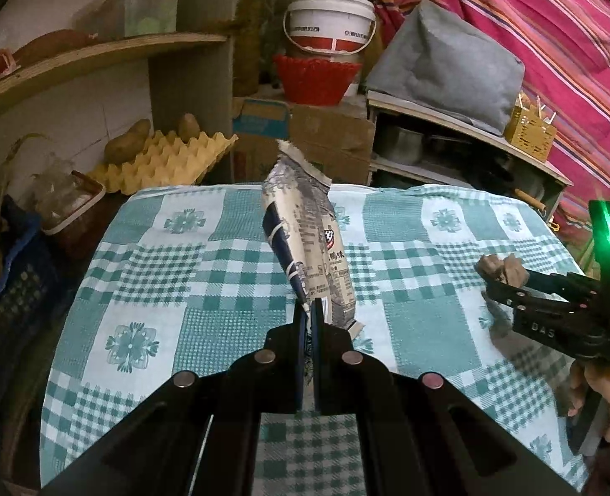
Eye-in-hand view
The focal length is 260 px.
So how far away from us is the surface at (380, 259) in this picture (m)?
0.244 m.
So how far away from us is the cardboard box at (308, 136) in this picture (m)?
0.575 m.
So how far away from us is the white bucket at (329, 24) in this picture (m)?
0.564 m.
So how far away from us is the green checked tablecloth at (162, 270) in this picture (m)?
0.210 m.
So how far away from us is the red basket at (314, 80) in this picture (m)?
0.542 m.
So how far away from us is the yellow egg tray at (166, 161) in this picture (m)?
0.466 m.
